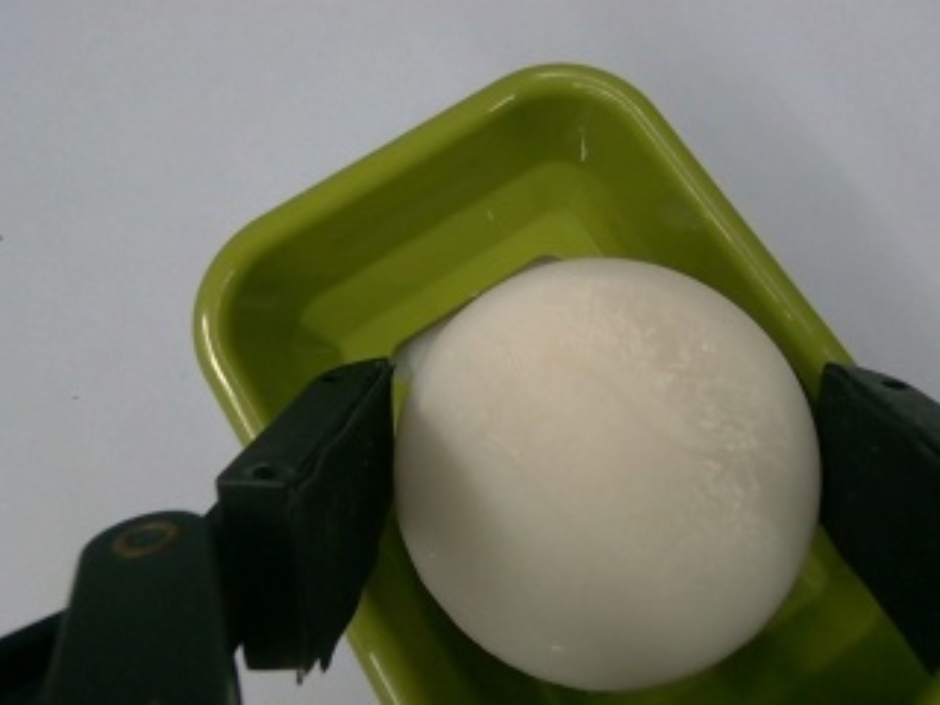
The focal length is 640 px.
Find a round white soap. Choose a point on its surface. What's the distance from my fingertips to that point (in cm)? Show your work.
Where the fingertips would meet: pixel (589, 401), depth ≈ 11.2 cm
Round white soap: pixel (606, 462), depth ≈ 7.3 cm
Ahead = object depth - fingertip depth = 7.3 - 11.2 = -3.9 cm
Right of the fingertips ≈ -0.1 cm
Down from the fingertips ≈ 0.4 cm
Total distance = √(ahead² + right² + down²) = √((-3.9)² + (-0.1)² + 0.4²) = 3.9 cm
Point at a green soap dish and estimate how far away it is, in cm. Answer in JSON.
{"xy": [547, 171], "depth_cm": 13.4}
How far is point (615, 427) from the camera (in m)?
0.073
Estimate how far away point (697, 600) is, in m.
0.070
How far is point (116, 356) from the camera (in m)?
0.145
